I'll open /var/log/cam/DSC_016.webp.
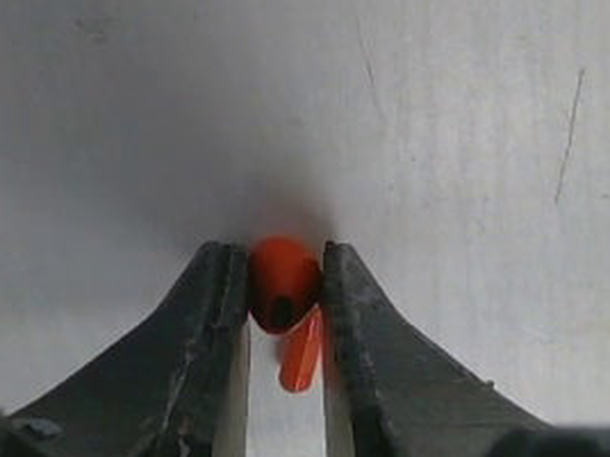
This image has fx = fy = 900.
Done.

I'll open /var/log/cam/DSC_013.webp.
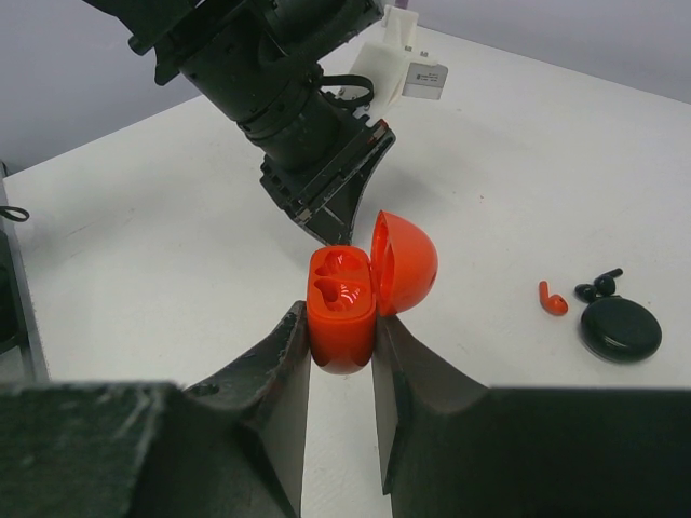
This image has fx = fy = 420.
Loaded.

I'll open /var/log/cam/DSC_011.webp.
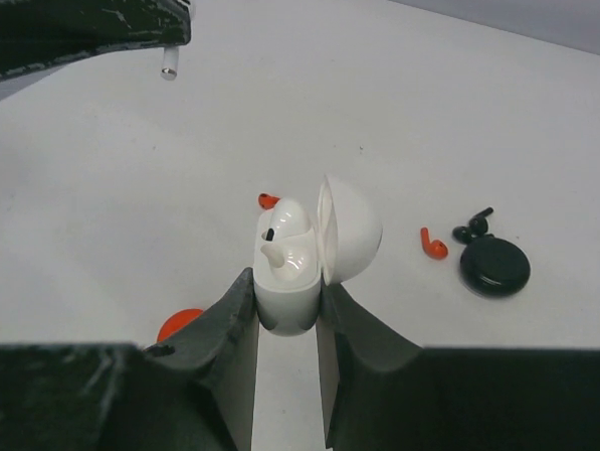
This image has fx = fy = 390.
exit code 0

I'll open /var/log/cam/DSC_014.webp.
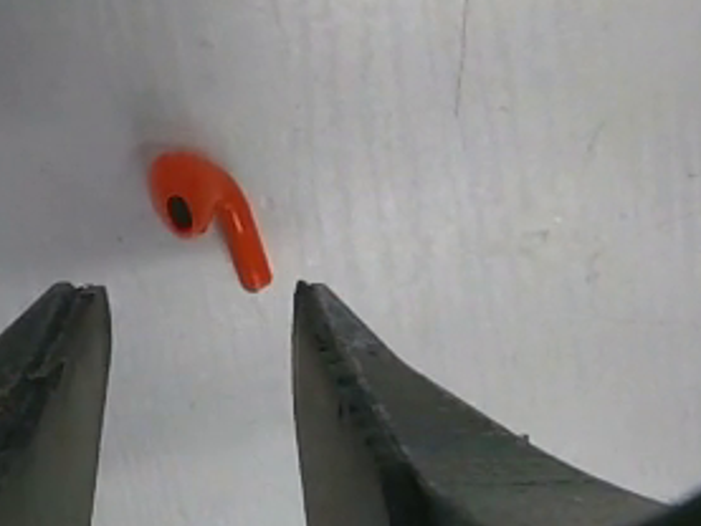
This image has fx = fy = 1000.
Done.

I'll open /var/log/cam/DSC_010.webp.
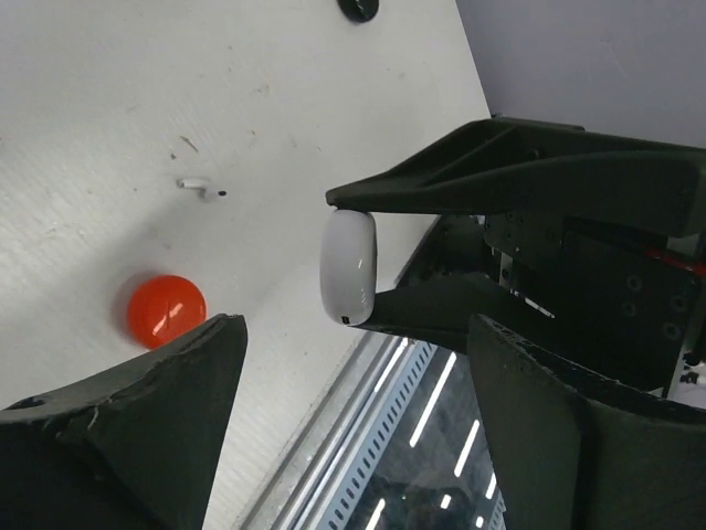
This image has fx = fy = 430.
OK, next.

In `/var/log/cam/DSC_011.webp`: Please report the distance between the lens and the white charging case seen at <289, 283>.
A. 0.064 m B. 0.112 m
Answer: B
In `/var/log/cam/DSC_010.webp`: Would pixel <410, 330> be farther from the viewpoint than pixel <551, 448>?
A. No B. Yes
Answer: B
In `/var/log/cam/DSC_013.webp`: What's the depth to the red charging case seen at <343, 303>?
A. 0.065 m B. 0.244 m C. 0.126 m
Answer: C
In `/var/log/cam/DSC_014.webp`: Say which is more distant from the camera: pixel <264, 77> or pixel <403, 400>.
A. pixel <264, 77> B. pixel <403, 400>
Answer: A
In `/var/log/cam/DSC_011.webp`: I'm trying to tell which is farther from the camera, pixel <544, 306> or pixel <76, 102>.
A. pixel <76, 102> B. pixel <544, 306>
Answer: A
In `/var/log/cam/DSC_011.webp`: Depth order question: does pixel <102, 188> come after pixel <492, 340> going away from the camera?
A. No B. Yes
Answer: B
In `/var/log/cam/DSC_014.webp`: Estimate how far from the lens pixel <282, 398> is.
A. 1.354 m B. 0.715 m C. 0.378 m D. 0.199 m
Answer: D
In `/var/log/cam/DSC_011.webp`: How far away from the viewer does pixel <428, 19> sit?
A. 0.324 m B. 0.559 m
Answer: B
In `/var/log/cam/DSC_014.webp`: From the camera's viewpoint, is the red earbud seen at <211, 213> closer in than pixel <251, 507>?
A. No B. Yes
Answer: B
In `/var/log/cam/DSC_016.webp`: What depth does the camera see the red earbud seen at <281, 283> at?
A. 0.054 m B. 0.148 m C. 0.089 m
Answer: B
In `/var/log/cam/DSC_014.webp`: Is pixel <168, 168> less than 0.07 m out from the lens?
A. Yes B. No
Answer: B
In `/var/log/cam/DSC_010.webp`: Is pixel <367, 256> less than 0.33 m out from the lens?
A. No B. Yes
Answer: B
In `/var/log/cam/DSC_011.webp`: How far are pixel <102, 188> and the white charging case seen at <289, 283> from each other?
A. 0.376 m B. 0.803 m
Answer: A
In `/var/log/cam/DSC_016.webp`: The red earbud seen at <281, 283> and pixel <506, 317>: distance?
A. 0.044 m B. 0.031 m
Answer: A
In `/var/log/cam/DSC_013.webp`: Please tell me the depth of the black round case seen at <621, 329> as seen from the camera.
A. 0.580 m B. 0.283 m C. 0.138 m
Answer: B
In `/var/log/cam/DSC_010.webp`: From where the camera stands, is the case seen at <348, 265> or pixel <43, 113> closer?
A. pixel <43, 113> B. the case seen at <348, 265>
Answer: B
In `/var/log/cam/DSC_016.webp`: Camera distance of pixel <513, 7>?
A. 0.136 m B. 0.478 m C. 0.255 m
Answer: A
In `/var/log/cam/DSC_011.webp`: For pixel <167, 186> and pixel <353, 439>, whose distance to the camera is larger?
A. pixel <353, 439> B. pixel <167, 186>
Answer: B
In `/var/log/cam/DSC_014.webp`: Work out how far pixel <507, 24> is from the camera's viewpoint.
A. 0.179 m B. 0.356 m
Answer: A
